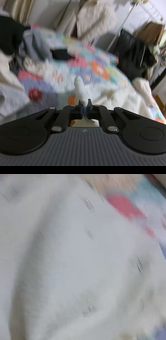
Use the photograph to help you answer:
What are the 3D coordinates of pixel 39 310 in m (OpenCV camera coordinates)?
(-0.029, 0.037, 0.137)

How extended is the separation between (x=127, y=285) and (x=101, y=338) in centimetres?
5.8

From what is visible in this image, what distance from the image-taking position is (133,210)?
0.393m

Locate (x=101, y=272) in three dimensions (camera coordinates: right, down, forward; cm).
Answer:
(1.6, 1.3, 18.1)

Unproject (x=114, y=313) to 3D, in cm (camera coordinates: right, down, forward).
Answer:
(2.7, 4.6, 16.8)

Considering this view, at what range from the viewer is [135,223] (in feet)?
1.203

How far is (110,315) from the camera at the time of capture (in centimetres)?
16.6

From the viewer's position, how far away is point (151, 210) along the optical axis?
397 mm

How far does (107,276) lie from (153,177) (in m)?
0.402

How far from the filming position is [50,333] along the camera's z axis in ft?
0.433

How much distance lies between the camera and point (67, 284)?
158 mm

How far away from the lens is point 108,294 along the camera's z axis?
6.82 inches

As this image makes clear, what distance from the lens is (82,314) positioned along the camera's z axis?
0.152m

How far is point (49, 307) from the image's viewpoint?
0.140 metres
